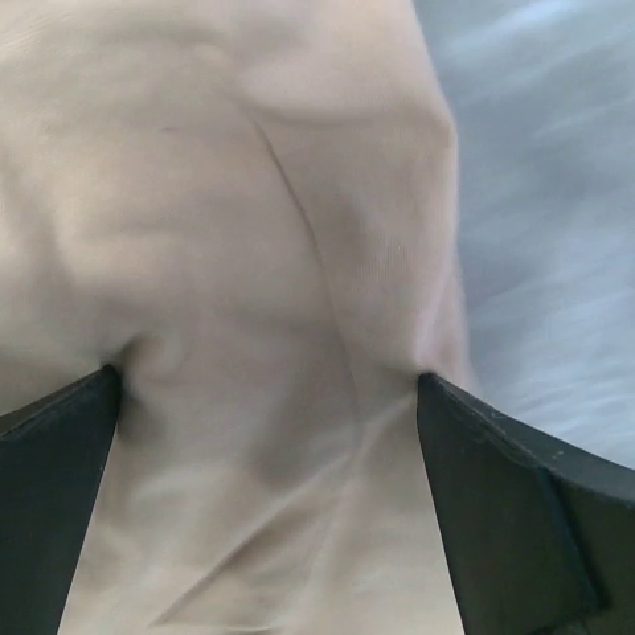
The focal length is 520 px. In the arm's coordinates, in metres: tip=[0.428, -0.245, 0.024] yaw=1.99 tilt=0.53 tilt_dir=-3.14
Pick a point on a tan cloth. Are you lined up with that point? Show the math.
Tan cloth: at (192, 192)
Where the gripper would land: (265, 382)
Gap right in the image ≈ -0.017 m
Gap up in the image ≈ 0.053 m
Image right, in the arm's axes = (cos(yaw), sin(yaw)) = (cos(1.99), sin(1.99)) = (-0.407, 0.913)
Image up, in the arm's axes = (-sin(yaw), cos(yaw)) = (-0.913, -0.407)
Move = gap right × image right + gap up × image up = -0.017 × (-0.407, 0.913) + 0.053 × (-0.913, -0.407) = (-0.041, -0.037) m
Target = tip + move = (0.428, -0.245) + (-0.041, -0.037) = (0.387, -0.282) m
Distance to move = √((-0.041)² + (-0.037)²) = 0.055 m
Lined up (within 0.02 m)? 0.055 ≥ 0.02, so no
